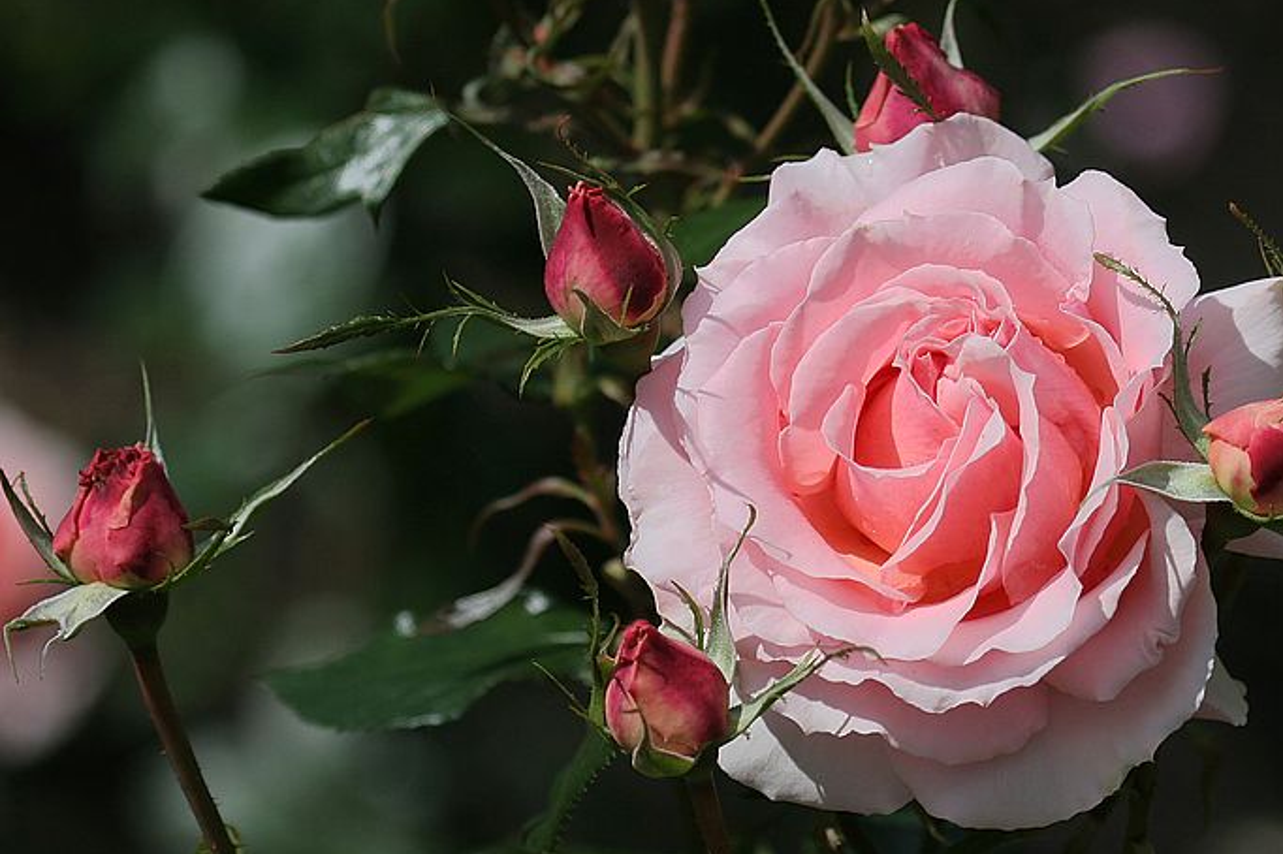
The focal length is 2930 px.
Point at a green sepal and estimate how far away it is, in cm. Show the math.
Pixel: (1180, 356)
Opposite edges: (1105, 253), (1206, 454)
Apparent span = √((1206 − 1105)² + (454 − 253)²) = 225 px
Real span ≈ 2.8 cm
Distance = focal length × real span ÷ apparent span = 2930 × 2.8 ÷ 225 = 36.5 cm
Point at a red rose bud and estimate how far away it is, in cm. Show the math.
Pixel: (665, 700)
Opposite edges: (640, 619), (685, 770)
Apparent span = √((685 − 640)² + (770 − 619)²) = 158 px
Real span ≈ 1.9 cm
Distance = focal length × real span ÷ apparent span = 2930 × 1.9 ÷ 158 = 35.2 cm
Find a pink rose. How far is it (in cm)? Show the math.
Pixel: (943, 478)
Opposite edges: (920, 128), (971, 822)
Apparent span = √((971 − 920)² + (822 − 128)²) = 696 px
Real span ≈ 8.9 cm
Distance = focal length × real span ÷ apparent span = 2930 × 8.9 ÷ 696 = 37.5 cm
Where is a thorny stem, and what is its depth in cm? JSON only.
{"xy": [204, 807], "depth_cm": 39.3}
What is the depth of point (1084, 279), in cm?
37.2
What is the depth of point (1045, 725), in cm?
37.1
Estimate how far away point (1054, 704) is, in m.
0.373
